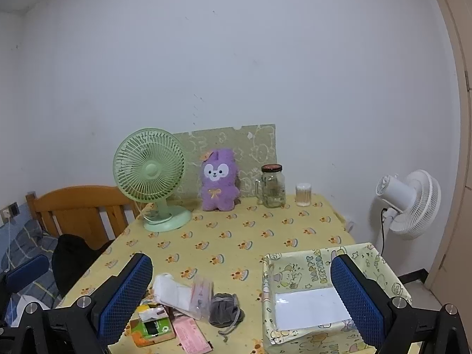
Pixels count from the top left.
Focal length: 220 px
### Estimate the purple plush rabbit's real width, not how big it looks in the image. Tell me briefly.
Something like 11.9 cm.

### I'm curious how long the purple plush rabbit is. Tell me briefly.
Maybe 22.6 cm.

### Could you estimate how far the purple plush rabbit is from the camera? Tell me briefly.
Roughly 76.1 cm from the viewpoint.

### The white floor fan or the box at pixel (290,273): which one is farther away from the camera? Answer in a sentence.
The white floor fan is the more distant one.

